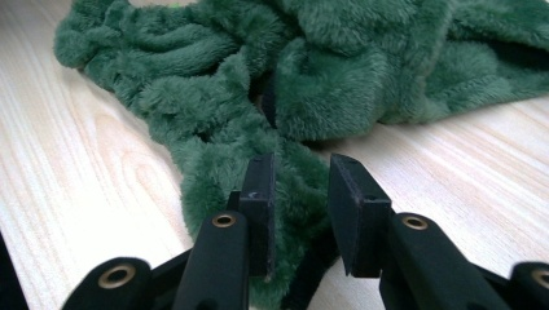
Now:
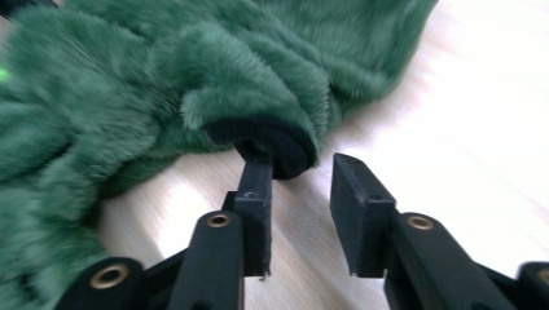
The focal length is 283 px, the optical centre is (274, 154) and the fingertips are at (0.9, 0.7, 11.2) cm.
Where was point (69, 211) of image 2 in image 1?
[242, 79]
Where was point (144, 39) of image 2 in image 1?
out of view
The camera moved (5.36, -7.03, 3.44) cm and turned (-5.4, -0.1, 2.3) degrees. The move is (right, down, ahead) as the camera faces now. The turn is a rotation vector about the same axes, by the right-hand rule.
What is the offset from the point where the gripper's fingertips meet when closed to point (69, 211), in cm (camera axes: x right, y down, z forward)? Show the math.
In image 1: (242, 79)
Lens distortion: small
With the camera's turn undone = (242, 79) rotated by (5.4, 0.1, -2.3) degrees = (238, 51)
Disparity in x = 238 − 69 = 169 px
Pixels from centre = 238 − 274 = -36 px
Depth = (focal length × move right − pixels from centre × move ahead) ÷ disparity = (283 × 5.36 − (-36) × 3.44) ÷ 169 = (1516.88 − (-123.84)) ÷ 169 = 1640.72 ÷ 169 = 9.7 cm
Right of the camera = (x − centre x) × depth ÷ focal length = (69 − 274) × 9.7 ÷ 283 = -7.0 cm
Down from the camera = (y − centre y) × depth ÷ focal length = (211 − 154) × 9.7 ÷ 283 = 2.0 cm
Offset = (right, down, depth) − fingertips = (-7.0, 2.0, 9.7) − (0.9, 0.7, 11.2) = (-7.9, 1.3, -1.5) cm
If I closed now, would that point be between the fingertips? no
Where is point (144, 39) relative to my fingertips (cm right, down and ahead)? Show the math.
In image 1: out of view, so can't triangulate
Depth ≈ 10.8 cm
Right of the camera = (x − centre x) × depth ÷ focal length = (144 − 274) × 10.8 ÷ 283 = -5.0 cm
Down from the camera = (y − centre y) × depth ÷ focal length = (39 − 154) × 10.8 ÷ 283 = -4.4 cm
Offset = (right, down, depth) − fingertips = (-5.0, -4.4, 10.8) − (0.9, 0.7, 11.2) = (-5.9, -5.1, -0.4) cm
If I closed now, would that point be between the fingertips? no
